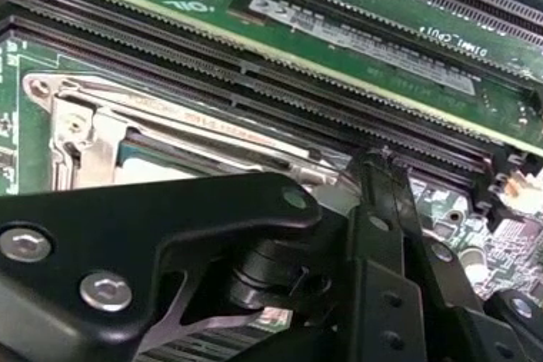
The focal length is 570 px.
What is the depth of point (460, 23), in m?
0.138
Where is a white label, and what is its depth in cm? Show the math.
Pixel: (347, 39)
Edges: (251, 1), (473, 88)
Span in pixels = sqrt((473 - 251)^2 + (88 - 1)^2) = 238 px
Physical span ≈ 5.3 cm
Depth = focal length * physical span / span in pixels = 570 * 5.3 / 238 = 12.7 cm
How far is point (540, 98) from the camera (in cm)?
13.8
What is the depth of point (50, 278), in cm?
7.2
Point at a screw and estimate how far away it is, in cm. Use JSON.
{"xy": [26, 246], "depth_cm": 7.4}
